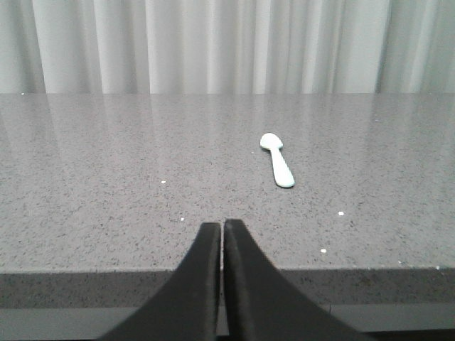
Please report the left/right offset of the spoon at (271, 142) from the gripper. About 8.4 cm right.
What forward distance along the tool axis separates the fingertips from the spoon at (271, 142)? Estimated 39.0 cm.
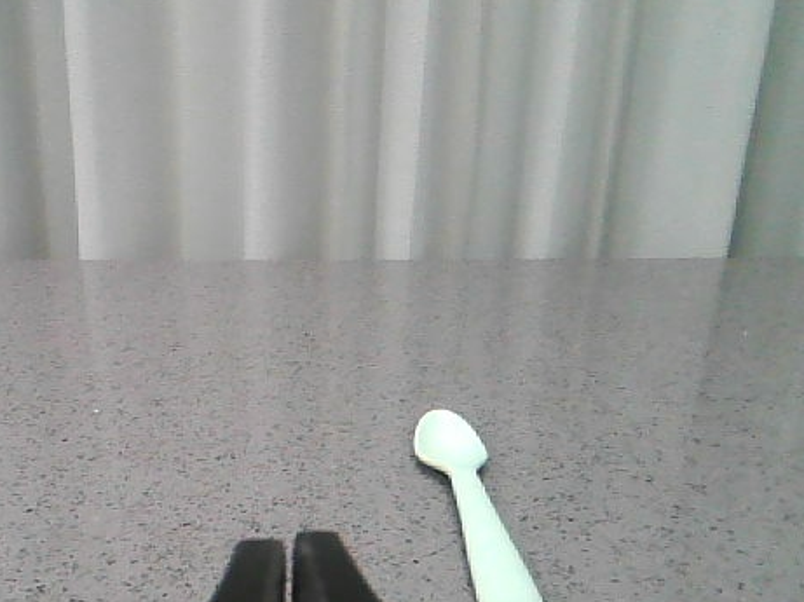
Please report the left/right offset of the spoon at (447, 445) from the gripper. About 8.1 cm right.
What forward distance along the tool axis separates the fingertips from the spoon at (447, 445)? Estimated 25.6 cm.
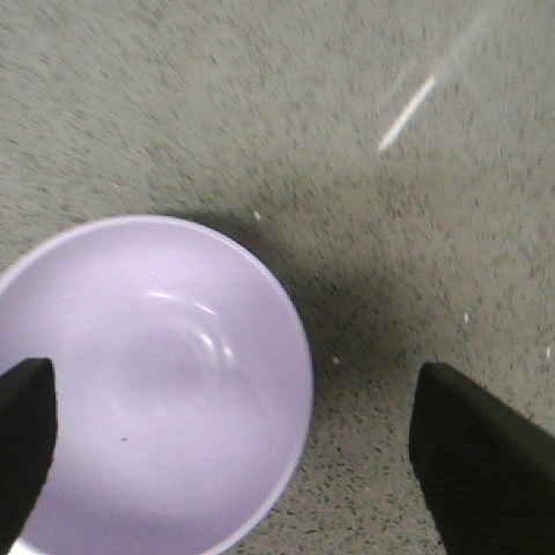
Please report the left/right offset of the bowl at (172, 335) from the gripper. About 2.9 cm left.
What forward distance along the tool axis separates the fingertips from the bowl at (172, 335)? Estimated 13.3 cm.
